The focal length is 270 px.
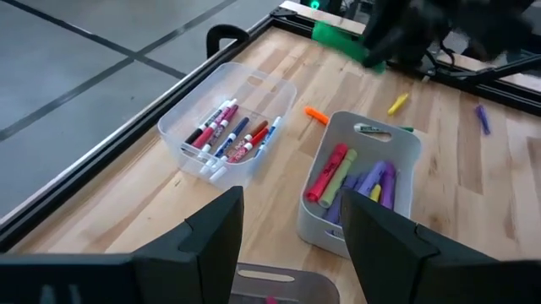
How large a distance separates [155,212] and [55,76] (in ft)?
6.88

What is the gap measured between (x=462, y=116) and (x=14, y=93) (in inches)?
92.92

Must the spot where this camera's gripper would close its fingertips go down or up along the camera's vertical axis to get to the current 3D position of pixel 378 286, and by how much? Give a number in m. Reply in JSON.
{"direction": "down", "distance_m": 0.019}

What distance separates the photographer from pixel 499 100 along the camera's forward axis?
0.63m

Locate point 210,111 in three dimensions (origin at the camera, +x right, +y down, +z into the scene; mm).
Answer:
(-115, -81, 506)

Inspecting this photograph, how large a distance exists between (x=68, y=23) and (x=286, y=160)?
2.81 metres

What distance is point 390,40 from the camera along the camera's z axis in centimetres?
28.6

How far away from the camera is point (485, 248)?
389 mm

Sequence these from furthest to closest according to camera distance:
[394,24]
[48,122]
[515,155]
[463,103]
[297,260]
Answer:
[48,122] > [463,103] > [515,155] > [297,260] > [394,24]

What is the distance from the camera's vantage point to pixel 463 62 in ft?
2.33

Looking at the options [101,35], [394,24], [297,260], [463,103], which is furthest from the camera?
[101,35]

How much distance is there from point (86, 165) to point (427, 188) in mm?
530

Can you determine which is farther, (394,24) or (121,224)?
(121,224)

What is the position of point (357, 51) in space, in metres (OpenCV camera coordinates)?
(0.095, -0.116, 0.305)

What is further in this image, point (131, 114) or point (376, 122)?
point (131, 114)

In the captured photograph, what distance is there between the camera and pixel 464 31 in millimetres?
233

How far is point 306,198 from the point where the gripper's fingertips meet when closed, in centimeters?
30.1

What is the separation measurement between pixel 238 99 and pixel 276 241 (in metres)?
0.29

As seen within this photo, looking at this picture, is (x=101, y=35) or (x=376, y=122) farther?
(x=101, y=35)

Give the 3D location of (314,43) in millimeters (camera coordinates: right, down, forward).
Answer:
(114, -299, 731)

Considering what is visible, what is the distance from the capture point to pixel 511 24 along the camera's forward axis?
223 mm

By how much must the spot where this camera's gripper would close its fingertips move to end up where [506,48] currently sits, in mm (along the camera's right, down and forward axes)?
(193, -112, 126)

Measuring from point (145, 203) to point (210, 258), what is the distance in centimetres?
36.3

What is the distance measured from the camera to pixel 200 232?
0.07 m

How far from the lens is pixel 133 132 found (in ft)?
1.46

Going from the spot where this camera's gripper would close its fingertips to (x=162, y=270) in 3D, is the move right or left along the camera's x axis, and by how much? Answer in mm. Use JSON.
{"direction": "left", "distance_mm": 26}

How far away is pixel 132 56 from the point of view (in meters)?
2.11
